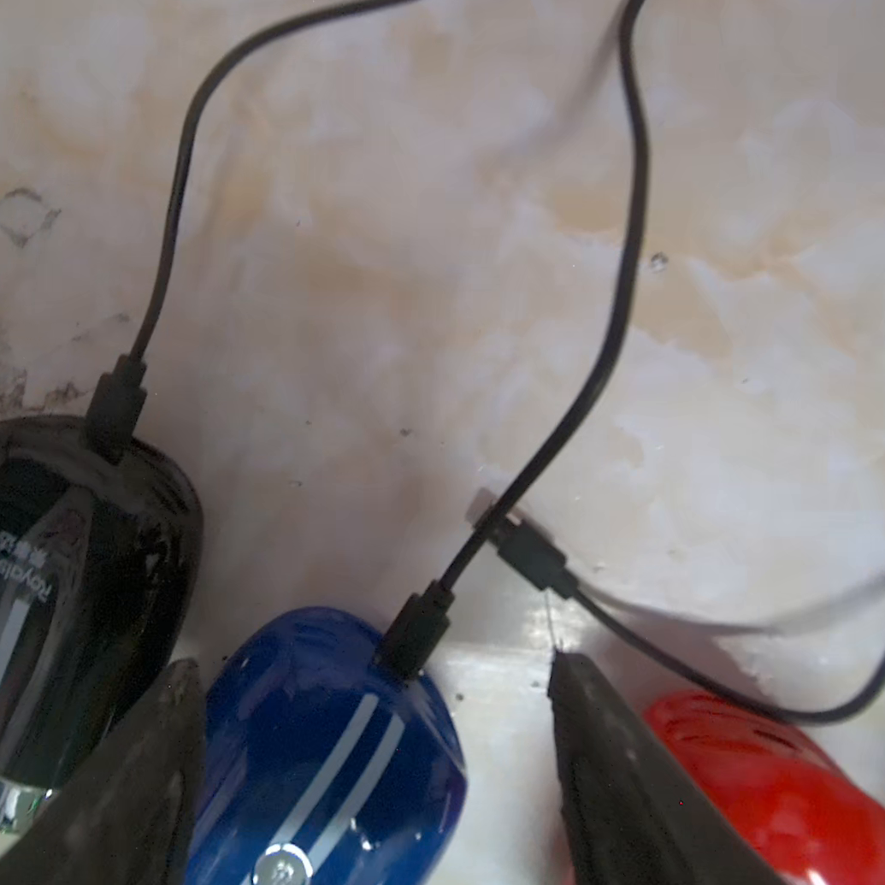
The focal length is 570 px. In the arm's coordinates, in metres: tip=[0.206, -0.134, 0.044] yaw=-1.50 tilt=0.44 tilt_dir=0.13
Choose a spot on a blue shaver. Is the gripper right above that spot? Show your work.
Blue shaver: pixel (323, 769)
Where the gripper would land: (371, 649)
Offset right in the picture ≈ -0.008 m
Offset up in the picture ≈ -0.014 m
Picture right, in the arm's axes = (cos(yaw), sin(yaw)) = (cos(-1.50), sin(-1.50)) = (0.071, -0.997)
Picture up, in the arm's axes = (-sin(yaw), cos(yaw)) = (0.997, 0.071)
Move = offset right × picture right + offset up × picture up = -0.008 × (0.071, -0.997) + (-0.014) × (0.997, 0.071) = (-0.015, 0.007) m
New position = tip + move = (0.206, -0.134) + (-0.015, 0.007) = (0.191, -0.127) m
Length of the move = √((-0.015)² + 0.007²) = 0.017 m
Lined up (within 0.02 m)? 0.017 < 0.02, so yes
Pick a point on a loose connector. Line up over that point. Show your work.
Loose connector: pixel (528, 551)
Where the gripper would land: (371, 649)
Offset right in the picture ≈ 0.034 m
Offset up in the picture ≈ 0.014 m
Picture right, in the arm's axes = (cos(yaw), sin(yaw)) = (cos(-1.50), sin(-1.50)) = (0.071, -0.997)
Picture up, in the arm's axes = (-sin(yaw), cos(yaw)) = (0.997, 0.071)
Move = offset right × picture right + offset up × picture up = 0.034 × (0.071, -0.997) + 0.014 × (0.997, 0.071) = (0.016, -0.033) m
New position = tip + move = (0.206, -0.134) + (0.016, -0.033) = (0.222, -0.167) m
Length of the move = √(0.016² + (-0.033)²) = 0.037 m
Lined up before moving (within 0.02 m)? 0.037 ≥ 0.02, so no
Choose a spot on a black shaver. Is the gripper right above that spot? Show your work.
Black shaver: pixel (24, 620)
Where the gripper would land: (371, 649)
Offset right in the picture ≈ -0.061 m
Offset up in the picture ≈ 0.010 m
Picture right, in the arm's axes = (cos(yaw), sin(yaw)) = (cos(-1.50), sin(-1.50)) = (0.071, -0.997)
Picture up, in the arm's axes = (-sin(yaw), cos(yaw)) = (0.997, 0.071)
Move = offset right × picture right + offset up × picture up = -0.061 × (0.071, -0.997) + 0.010 × (0.997, 0.071) = (0.006, 0.062) m
New position = tip + move = (0.206, -0.134) + (0.006, 0.062) = (0.212, -0.072) m
Length of the move = √(0.006² + 0.062²) = 0.062 m
Lined up (within 0.02 m)? 0.062 ≥ 0.02, so no
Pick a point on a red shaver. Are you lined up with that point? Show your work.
Red shaver: pixel (779, 797)
Where the gripper would land: (371, 649)
Offset right in the picture ≈ 0.074 m
Offset up in the picture ≈ -0.021 m
Picture right, in the arm's axes = (cos(yaw), sin(yaw)) = (cos(-1.50), sin(-1.50)) = (0.071, -0.997)
Picture up, in the arm's axes = (-sin(yaw), cos(yaw)) = (0.997, 0.071)
Move = offset right × picture right + offset up × picture up = 0.074 × (0.071, -0.997) + (-0.021) × (0.997, 0.071) = (-0.016, -0.075) m
New position = tip + move = (0.206, -0.134) + (-0.016, -0.075) = (0.190, -0.209) m
Length of the move = √((-0.016)² + (-0.075)²) = 0.077 m
Lined up (within 0.02 m)? 0.077 ≥ 0.02, so no
